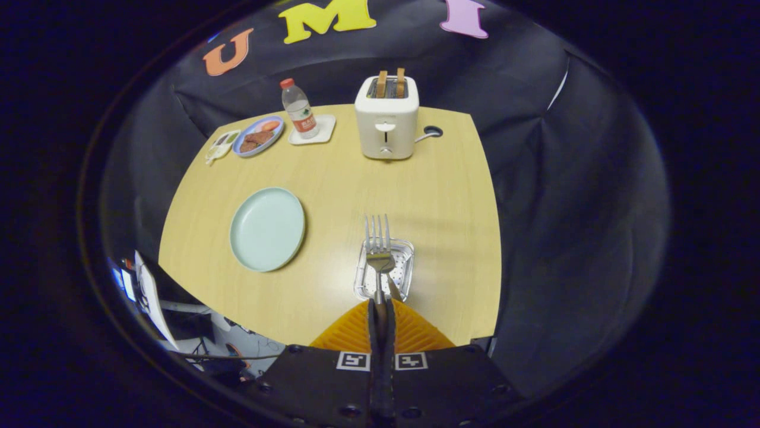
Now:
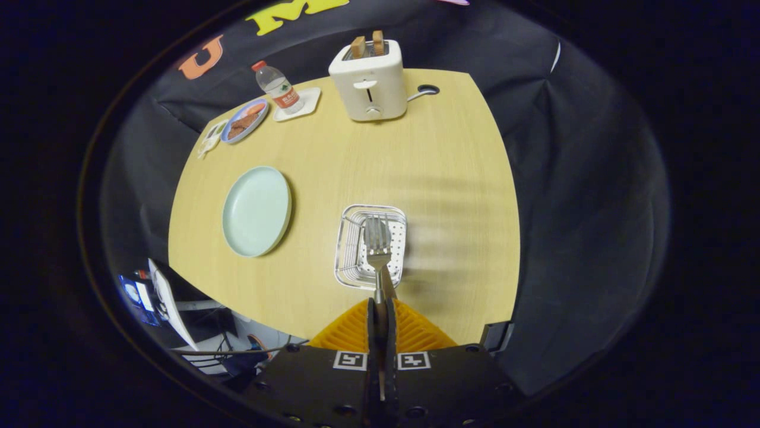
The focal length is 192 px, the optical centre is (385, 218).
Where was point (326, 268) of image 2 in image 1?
[333, 289]
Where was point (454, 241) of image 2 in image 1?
[446, 270]
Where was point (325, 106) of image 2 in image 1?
[339, 137]
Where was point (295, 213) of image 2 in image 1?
[307, 237]
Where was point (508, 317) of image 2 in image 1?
[491, 333]
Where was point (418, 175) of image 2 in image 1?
[419, 213]
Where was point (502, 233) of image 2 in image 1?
[486, 264]
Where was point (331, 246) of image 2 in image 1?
[340, 270]
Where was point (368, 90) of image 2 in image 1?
[386, 132]
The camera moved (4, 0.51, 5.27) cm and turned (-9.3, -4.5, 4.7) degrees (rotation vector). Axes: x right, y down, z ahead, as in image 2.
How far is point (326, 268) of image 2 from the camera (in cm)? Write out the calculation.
Same point in image 1: (333, 289)
Lens distortion: too large to triangulate
Depth ≈ 30.2 cm
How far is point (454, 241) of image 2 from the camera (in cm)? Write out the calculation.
Same point in image 1: (446, 270)
Lens distortion: too large to triangulate
Depth ≈ 29.7 cm
